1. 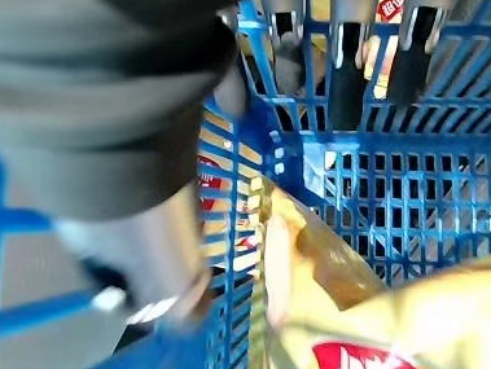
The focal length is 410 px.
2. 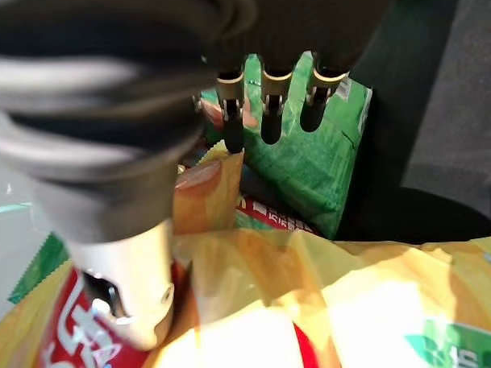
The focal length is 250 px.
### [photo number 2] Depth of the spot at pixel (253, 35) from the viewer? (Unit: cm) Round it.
That's 7 centimeters.

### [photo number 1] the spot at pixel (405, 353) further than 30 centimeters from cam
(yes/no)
no

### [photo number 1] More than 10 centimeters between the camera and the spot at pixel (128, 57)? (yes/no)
no

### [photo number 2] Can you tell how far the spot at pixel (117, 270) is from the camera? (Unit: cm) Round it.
Roughly 7 centimeters.

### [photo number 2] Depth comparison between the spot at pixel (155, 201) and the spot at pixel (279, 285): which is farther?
That's the spot at pixel (279, 285).

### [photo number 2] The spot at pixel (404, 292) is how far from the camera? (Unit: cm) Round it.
The camera is 11 centimeters from the spot at pixel (404, 292).

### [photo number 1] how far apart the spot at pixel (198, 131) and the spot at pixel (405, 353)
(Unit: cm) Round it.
I'd say 9 centimeters.

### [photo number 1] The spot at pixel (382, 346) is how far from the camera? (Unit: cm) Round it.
Roughly 12 centimeters from the viewpoint.

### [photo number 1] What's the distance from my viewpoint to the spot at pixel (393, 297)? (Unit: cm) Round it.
That's 13 centimeters.

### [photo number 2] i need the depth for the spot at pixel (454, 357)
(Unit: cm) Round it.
Roughly 10 centimeters from the viewpoint.

